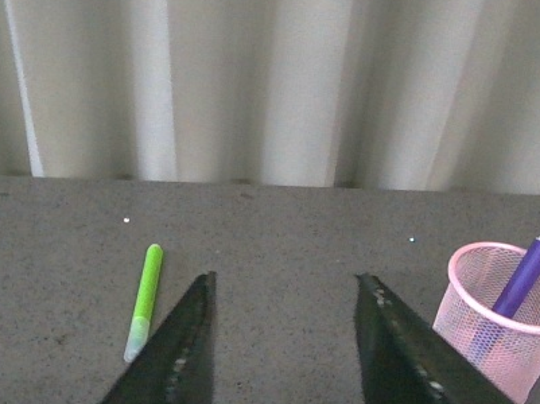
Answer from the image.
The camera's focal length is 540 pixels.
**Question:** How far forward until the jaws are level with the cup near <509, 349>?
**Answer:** About 6.9 inches along the axis.

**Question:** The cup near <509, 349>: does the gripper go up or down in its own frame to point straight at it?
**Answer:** Shift down.

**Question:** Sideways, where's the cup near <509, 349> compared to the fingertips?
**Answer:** It's 7.0 inches right.

